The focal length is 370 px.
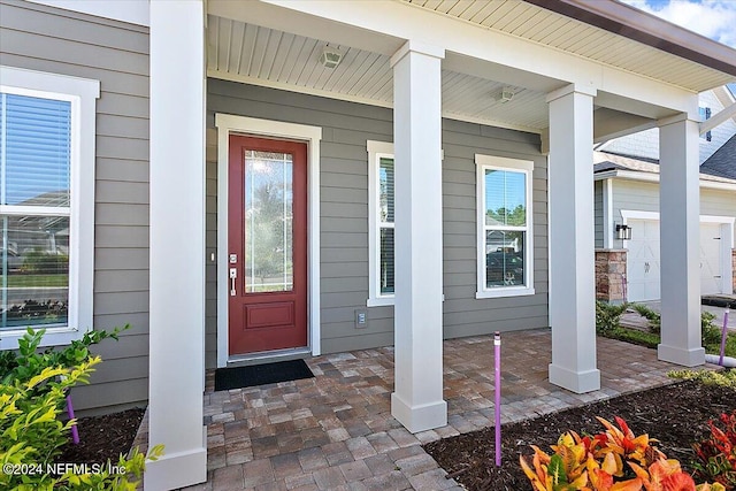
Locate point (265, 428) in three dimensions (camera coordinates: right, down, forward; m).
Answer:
(-0.70, 1.24, 2.54)

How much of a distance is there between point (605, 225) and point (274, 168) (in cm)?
665

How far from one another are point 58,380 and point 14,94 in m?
1.89

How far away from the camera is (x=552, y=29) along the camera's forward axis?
9.18ft

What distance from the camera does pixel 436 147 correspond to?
264 centimetres

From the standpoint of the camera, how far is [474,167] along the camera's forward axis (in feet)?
16.6

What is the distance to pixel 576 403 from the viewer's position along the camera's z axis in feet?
9.67

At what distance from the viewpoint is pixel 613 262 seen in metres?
7.21

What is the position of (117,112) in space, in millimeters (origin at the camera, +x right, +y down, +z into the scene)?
(-1828, -975, 2740)

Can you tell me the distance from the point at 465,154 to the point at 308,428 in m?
3.87

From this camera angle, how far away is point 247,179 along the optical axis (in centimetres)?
393

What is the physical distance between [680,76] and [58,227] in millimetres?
5373

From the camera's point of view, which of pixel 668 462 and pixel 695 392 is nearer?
pixel 668 462

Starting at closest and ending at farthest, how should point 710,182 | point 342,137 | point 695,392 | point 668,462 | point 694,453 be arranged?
1. point 668,462
2. point 694,453
3. point 695,392
4. point 342,137
5. point 710,182

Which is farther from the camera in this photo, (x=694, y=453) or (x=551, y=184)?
(x=551, y=184)

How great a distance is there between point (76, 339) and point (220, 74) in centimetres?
259

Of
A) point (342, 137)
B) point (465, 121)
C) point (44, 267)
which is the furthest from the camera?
point (465, 121)

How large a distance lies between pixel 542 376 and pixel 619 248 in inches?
207

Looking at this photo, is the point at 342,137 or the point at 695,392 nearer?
the point at 695,392

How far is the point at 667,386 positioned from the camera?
10.9ft

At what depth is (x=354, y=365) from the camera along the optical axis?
382 cm

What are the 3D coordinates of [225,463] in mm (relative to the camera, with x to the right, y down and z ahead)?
(-809, 1245, 2137)

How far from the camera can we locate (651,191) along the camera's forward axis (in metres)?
7.91
